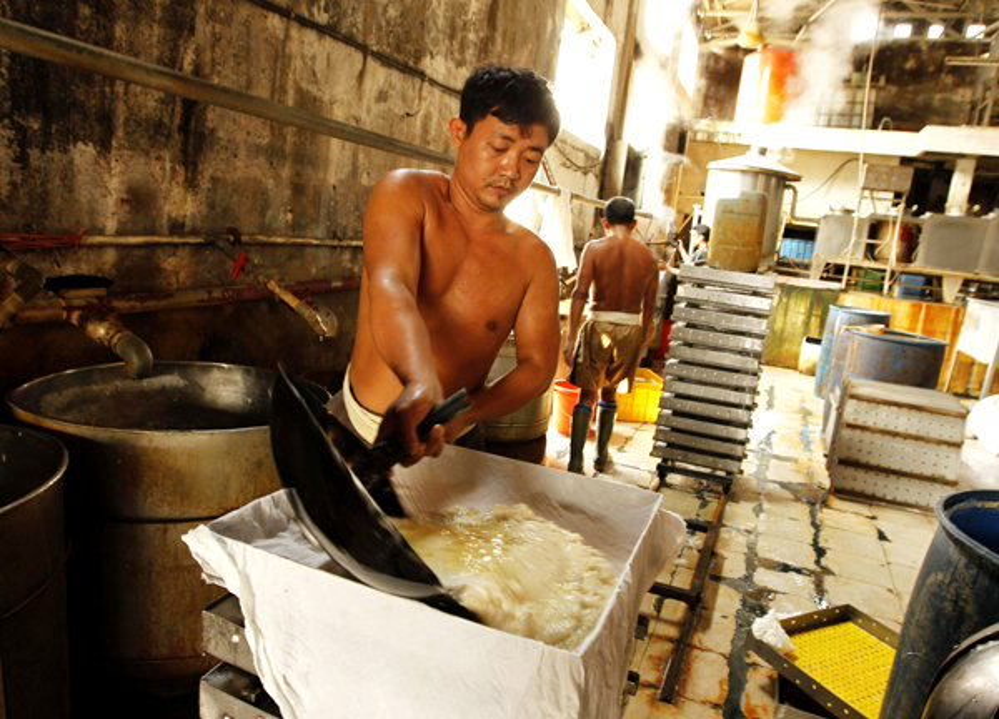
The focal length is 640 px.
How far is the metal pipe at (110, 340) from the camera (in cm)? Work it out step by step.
Opposite edges: (75, 310), (148, 376)
Actual size ≈ 35.0 cm
Size in pixels = √((148 − 75)² + (376 − 310)²) = 98 px
Depth = focal length × actual size / size in pixels = 640 × 35.0 / 98 = 228.6 cm
